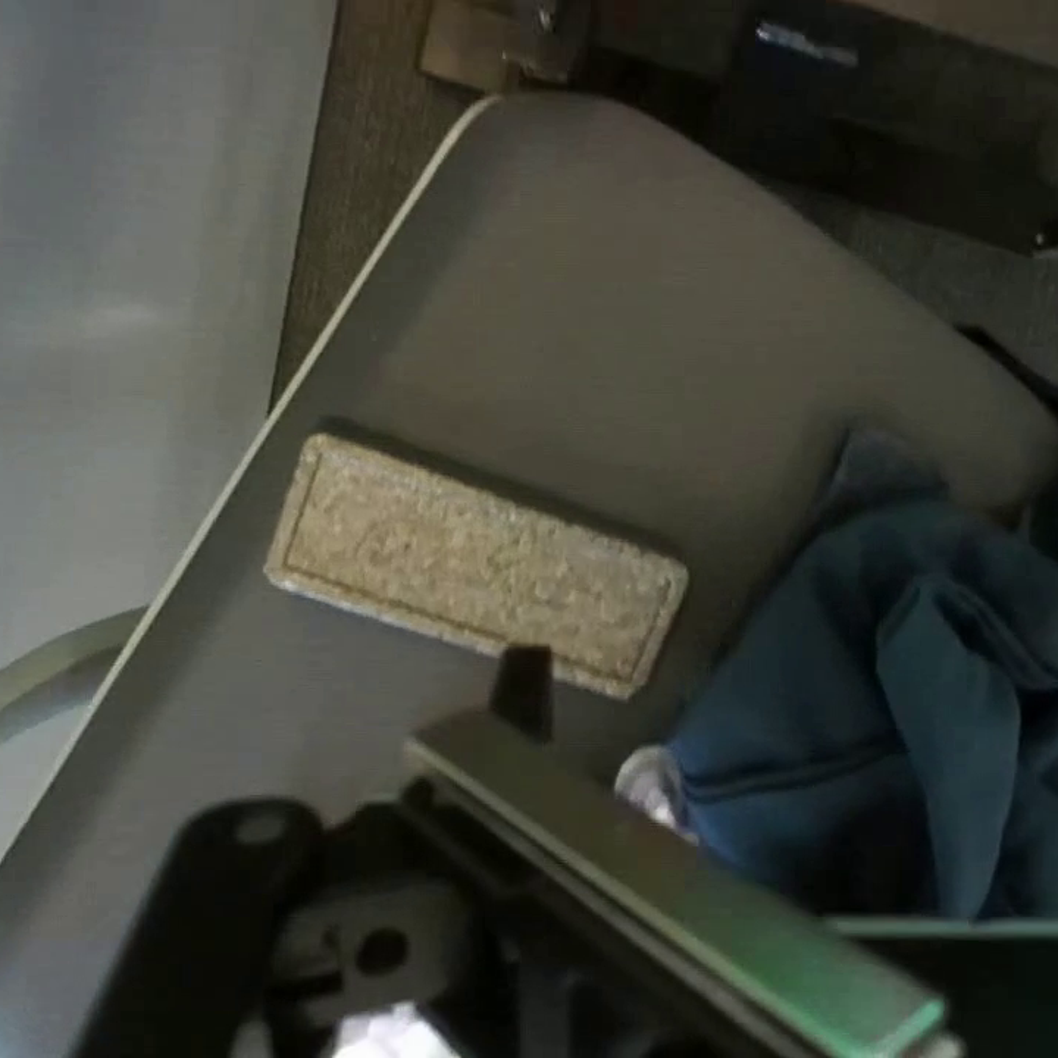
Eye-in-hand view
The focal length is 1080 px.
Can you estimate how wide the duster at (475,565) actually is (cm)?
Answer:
Approximately 5.2 centimetres.
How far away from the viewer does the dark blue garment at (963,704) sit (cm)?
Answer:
30.3 centimetres.
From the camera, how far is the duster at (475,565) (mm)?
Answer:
Looks like 335 millimetres.
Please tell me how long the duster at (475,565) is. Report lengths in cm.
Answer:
12.4 centimetres, roughly.
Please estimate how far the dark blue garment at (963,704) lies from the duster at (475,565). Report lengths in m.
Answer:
~0.151 metres
